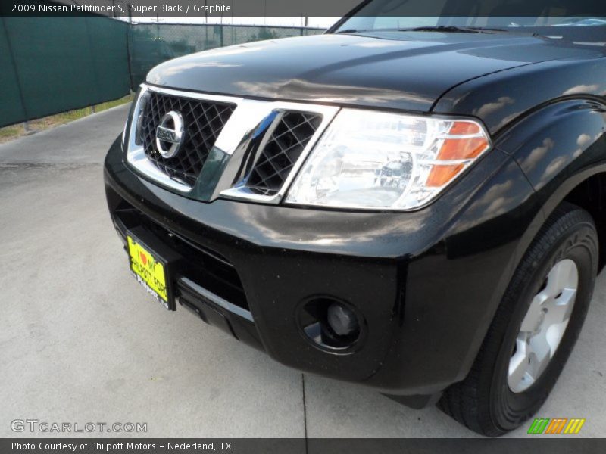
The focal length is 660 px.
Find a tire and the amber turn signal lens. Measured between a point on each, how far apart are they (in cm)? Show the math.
Tire: pixel (506, 330), depth ≈ 169.6 cm
Amber turn signal lens: pixel (457, 152), depth ≈ 159.5 cm
Gap across the image ≈ 47.4 cm
Depth gap = 169.6 - 159.5 = 10.1 cm
Straight-line distance = sqrt(gap across the image^2 + depth gap^2) = sqrt(47.4^2 + 10.1^2) = 48.5 cm
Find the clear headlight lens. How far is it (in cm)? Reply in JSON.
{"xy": [386, 160], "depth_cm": 163.6}
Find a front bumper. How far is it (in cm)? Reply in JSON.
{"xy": [350, 263], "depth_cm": 156.9}
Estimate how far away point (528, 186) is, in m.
1.61
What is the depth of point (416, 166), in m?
1.61
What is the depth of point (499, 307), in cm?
167.8
